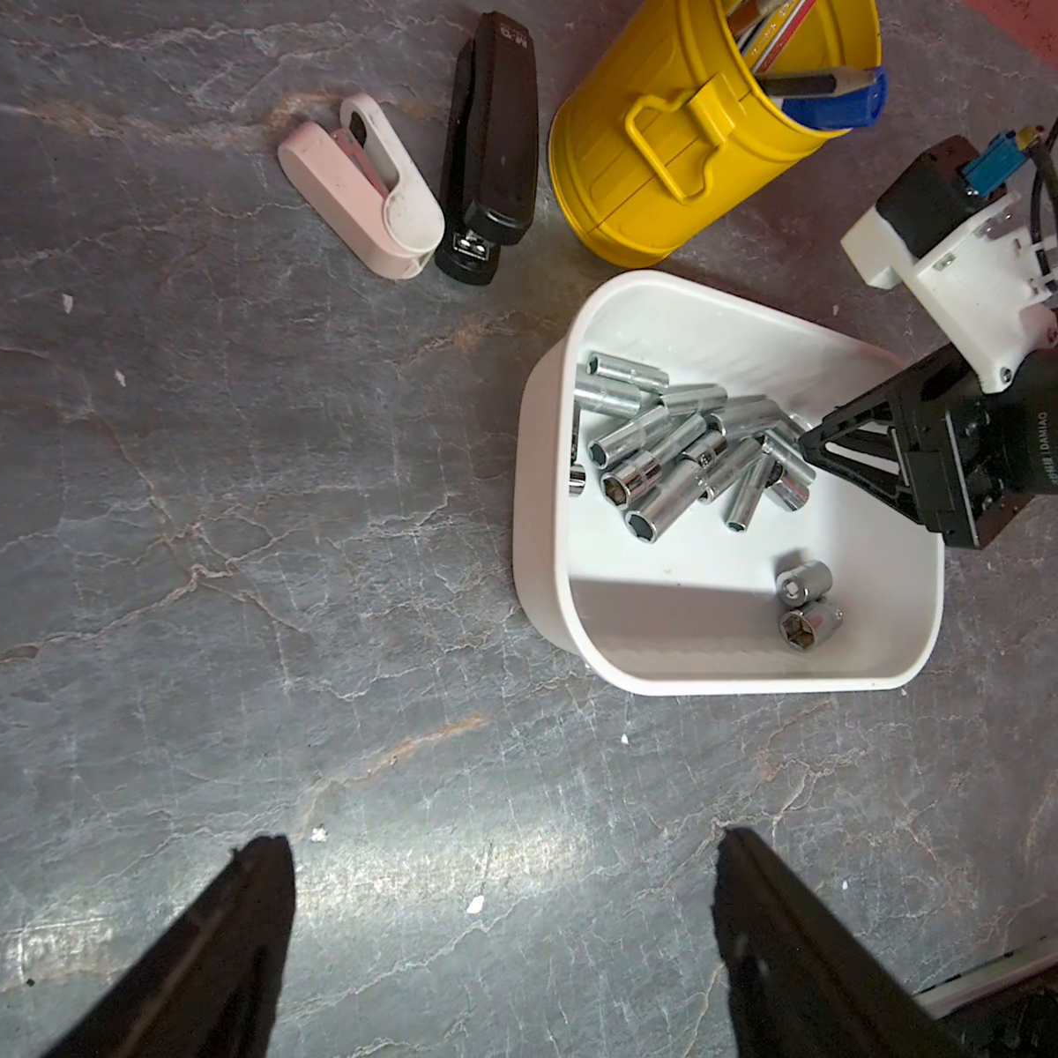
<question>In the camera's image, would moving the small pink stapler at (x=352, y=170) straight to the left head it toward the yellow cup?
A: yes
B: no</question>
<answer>B: no</answer>
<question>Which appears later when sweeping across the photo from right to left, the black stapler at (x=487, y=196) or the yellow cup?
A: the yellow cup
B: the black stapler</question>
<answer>B: the black stapler</answer>
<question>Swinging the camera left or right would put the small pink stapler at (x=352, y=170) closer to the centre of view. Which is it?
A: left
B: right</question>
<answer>A: left</answer>
